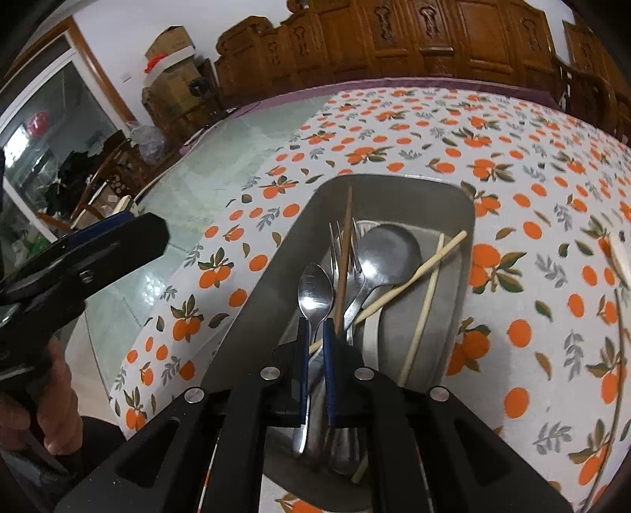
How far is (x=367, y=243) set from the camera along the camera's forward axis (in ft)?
0.542

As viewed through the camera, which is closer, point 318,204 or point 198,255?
point 318,204

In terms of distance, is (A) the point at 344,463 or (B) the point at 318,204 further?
(B) the point at 318,204

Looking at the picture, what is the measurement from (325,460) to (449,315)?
0.130m

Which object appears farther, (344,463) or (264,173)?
(264,173)

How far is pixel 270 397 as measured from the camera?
0.072 metres

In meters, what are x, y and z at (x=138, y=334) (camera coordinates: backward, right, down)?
(-0.264, -0.245, 0.095)

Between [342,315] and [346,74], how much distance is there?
4.332 ft

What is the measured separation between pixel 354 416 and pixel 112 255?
101 millimetres

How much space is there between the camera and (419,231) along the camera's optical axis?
0.639 ft

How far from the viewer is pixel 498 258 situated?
0.157m

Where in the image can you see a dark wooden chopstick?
(344, 256)

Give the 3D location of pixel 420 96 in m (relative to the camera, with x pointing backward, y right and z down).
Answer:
(-0.376, 0.219, -0.352)

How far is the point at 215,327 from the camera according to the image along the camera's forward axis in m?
0.218

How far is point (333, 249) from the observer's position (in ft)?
0.683

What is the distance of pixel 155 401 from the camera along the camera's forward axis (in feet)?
0.618

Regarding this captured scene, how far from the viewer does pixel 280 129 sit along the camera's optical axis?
480 millimetres

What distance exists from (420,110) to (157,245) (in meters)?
0.446
